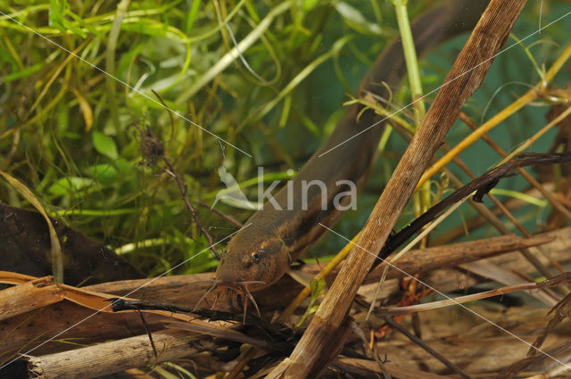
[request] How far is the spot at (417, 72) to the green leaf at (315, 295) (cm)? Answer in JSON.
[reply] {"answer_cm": 6.8}
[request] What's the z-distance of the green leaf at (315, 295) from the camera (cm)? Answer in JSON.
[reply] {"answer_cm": 15.6}
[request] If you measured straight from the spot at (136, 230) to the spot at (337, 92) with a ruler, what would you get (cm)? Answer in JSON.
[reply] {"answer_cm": 6.7}
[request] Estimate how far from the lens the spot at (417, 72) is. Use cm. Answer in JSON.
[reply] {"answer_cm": 17.4}
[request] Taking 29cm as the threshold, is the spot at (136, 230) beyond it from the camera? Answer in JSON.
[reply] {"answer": false}
